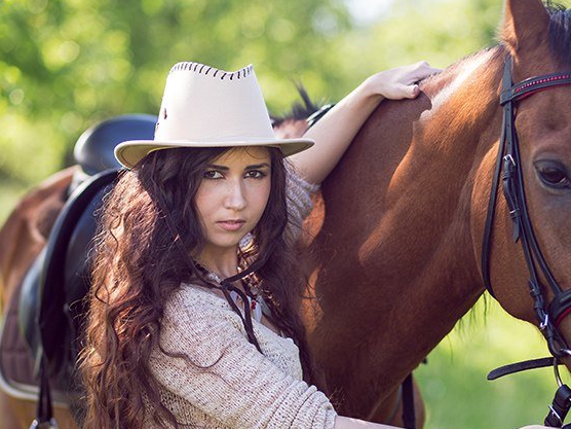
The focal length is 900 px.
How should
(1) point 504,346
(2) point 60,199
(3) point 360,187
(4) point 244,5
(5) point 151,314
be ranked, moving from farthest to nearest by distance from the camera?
(4) point 244,5
(1) point 504,346
(2) point 60,199
(3) point 360,187
(5) point 151,314

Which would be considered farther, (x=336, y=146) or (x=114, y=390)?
(x=336, y=146)

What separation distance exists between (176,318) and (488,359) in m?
5.91

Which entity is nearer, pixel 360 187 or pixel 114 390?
pixel 114 390

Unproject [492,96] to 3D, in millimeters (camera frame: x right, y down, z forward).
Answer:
(449, -257, 1932)

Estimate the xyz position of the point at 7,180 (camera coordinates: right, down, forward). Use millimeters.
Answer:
(-7528, -911, 24855)

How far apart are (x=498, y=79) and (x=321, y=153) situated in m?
0.57

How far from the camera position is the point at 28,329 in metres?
3.15

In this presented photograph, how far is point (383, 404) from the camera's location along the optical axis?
2.41 m

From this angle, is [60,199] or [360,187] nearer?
[360,187]

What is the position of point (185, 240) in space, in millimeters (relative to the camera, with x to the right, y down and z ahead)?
(-217, 56, 1960)

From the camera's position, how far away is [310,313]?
7.66 ft

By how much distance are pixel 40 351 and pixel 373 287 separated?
1.30 metres

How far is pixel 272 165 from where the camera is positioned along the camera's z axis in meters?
2.08

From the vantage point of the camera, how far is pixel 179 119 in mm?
1990

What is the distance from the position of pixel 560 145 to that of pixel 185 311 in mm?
838

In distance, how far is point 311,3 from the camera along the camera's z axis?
12522mm

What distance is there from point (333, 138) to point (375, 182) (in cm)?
19

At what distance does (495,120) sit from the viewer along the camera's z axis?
1.92m

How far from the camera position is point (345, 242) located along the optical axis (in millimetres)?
2275

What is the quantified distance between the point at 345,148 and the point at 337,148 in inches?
1.1

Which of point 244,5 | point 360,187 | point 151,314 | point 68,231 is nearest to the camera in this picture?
point 151,314

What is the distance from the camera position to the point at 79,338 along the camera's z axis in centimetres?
258
